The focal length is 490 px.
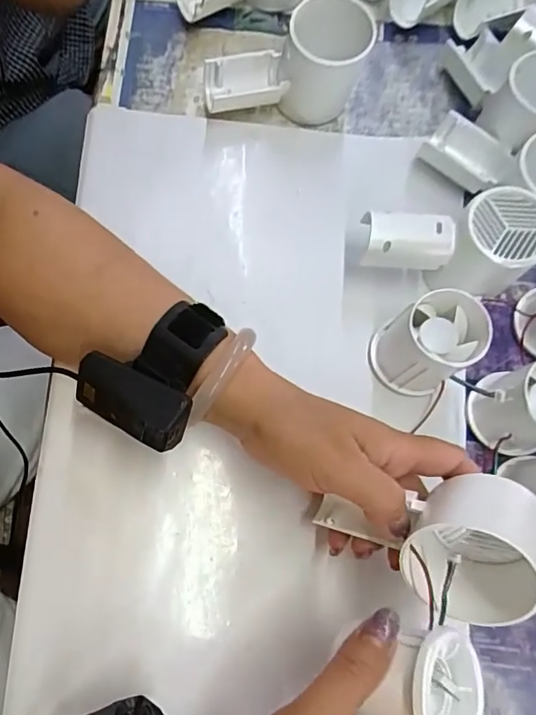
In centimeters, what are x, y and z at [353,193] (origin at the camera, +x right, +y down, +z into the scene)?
(5.1, -11.1, 43.2)

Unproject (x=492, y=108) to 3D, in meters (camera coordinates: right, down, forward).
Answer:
(0.144, -0.164, 0.449)

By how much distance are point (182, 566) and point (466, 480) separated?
17.2cm

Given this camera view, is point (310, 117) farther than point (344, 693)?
Yes

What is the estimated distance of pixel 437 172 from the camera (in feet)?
1.46

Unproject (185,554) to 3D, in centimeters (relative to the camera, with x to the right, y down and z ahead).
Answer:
(-5.8, 13.4, 30.0)

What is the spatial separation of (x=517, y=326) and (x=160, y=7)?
14.84 inches

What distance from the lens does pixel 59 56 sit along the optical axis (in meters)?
0.63

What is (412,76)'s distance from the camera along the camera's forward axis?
19.04 inches

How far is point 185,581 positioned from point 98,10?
0.77 meters

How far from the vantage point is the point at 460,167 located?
1.433 feet

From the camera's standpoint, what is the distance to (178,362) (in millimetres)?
287

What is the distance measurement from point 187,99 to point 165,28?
69 millimetres

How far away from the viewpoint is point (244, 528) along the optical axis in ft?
1.05

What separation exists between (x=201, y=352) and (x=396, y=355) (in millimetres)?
141

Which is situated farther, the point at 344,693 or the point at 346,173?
the point at 346,173

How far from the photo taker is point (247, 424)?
0.918 feet

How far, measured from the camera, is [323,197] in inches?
16.81

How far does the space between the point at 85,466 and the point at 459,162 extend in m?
0.35

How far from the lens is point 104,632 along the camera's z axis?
0.884ft
